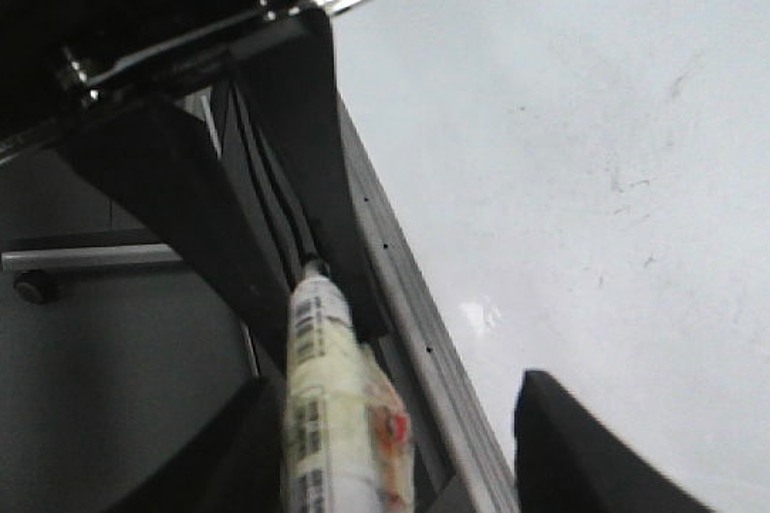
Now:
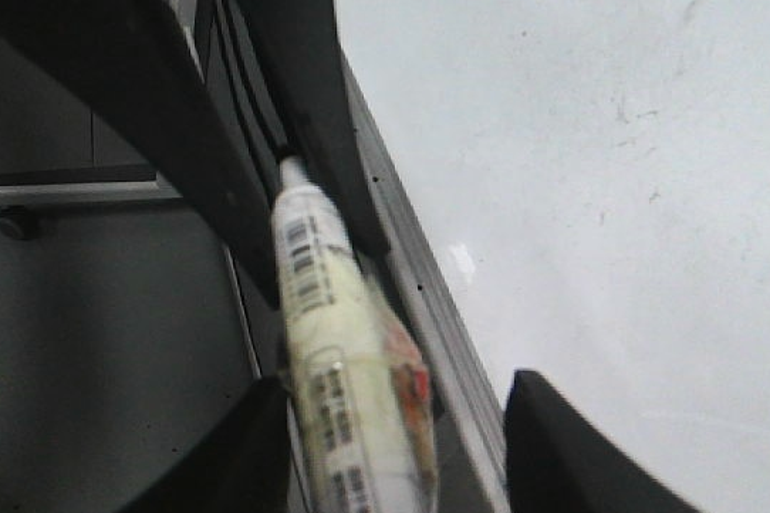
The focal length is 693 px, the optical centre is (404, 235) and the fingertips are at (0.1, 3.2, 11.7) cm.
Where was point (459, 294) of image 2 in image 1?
[467, 356]
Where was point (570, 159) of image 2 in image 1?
[569, 226]
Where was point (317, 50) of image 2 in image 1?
[325, 161]
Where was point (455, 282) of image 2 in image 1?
[462, 343]
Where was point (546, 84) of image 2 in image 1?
[544, 156]
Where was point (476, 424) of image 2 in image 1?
[485, 484]
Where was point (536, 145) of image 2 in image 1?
[536, 213]
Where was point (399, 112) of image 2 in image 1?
[407, 183]
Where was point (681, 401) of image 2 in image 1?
[680, 459]
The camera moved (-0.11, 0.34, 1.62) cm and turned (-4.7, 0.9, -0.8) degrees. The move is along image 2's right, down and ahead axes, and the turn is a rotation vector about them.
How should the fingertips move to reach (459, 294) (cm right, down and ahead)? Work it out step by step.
Match in image 1: (467, 356)
Lens distortion: small
With the camera's turn undone = (467, 356) rotated by (4.7, -0.9, 0.8) degrees = (454, 299)
Shift in x = 454 - 459 = -5 px, too small to triangulate
Depth by eye ≈ 28.7 cm
Right of the camera = (x - centre x) × depth / focal length = (459 - 404) × 28.7 / 693 = 2.3 cm
Down from the camera = (y - centre y) × depth / focal length = (294 - 235) × 28.7 / 693 = 2.4 cm
Offset = (right, down, depth) - fingertips = (2.3, 2.4, 28.7) - (0.1, 3.2, 11.7) = (2.2, -0.8, 17.0) cm
Would the fingertips close on that exact spot? no
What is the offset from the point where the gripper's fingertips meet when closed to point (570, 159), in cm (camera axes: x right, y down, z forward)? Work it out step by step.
Match in image 1: (569, 226)
Lens distortion: small
With the camera's turn undone = (569, 226) rotated by (4.7, -0.9, 0.8) degrees = (559, 171)
Shift in y = 171 - 159 = 12 px
Pixels from centre = 171 - 235 = -64 px
Depth = (focal length × move down - pixels from centre × move ahead) / shift = (693 × 0.34 - (-64) × 1.62) / 12 = (235.62 - (-103.68)) / 12 = 339.3 / 12 = 28.3 cm
Right of the camera = (x - centre x) × depth / focal length = (570 - 404) × 28.3 / 693 = 6.8 cm
Down from the camera = (y - centre y) × depth / focal length = (159 - 235) × 28.3 / 693 = -3.1 cm
Offset = (right, down, depth) - fingertips = (6.8, -3.1, 28.3) - (0.1, 3.2, 11.7) = (6.7, -6.3, 16.6) cm
Would the fingertips close on that exact spot? no
